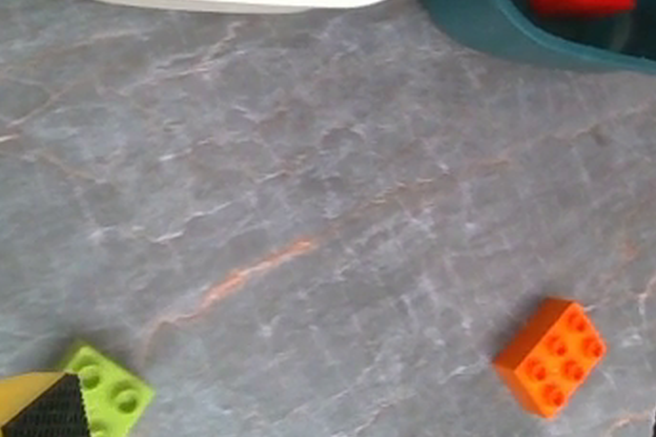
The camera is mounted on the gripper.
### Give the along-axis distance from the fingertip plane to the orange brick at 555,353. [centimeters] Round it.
20 centimetres

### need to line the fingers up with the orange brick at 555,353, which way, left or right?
Right

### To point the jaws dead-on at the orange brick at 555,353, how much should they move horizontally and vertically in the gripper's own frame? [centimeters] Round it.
9 centimetres right, 17 centimetres down

